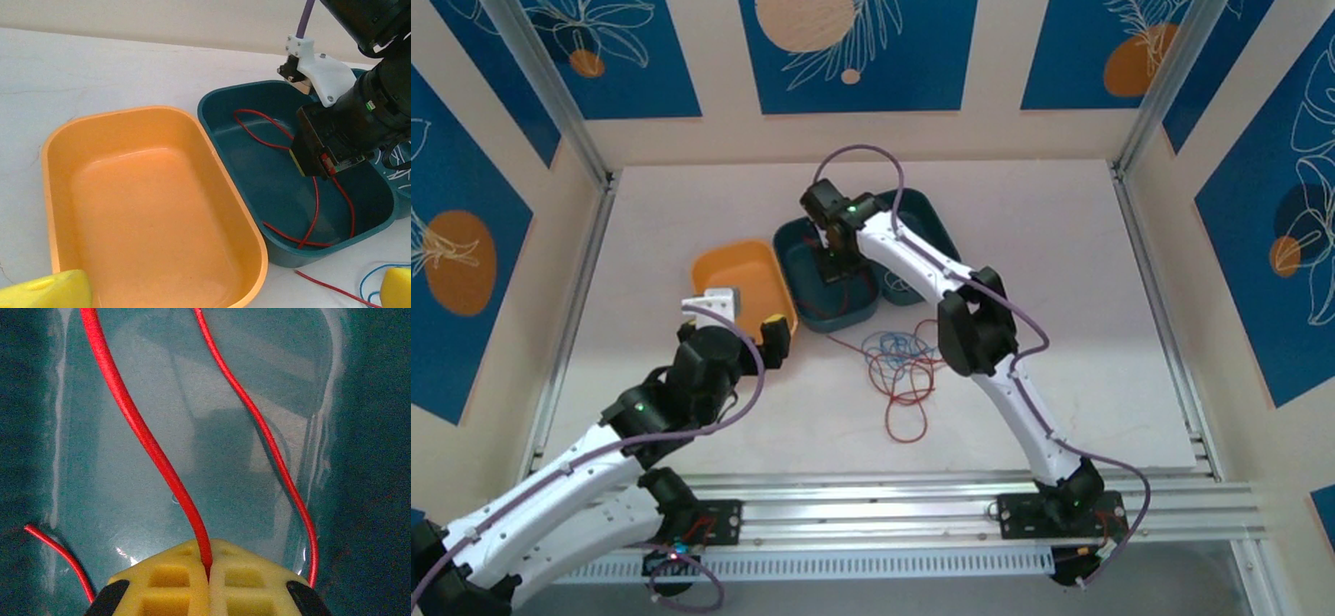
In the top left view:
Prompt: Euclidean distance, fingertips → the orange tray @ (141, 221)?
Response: approx 24.1 centimeters

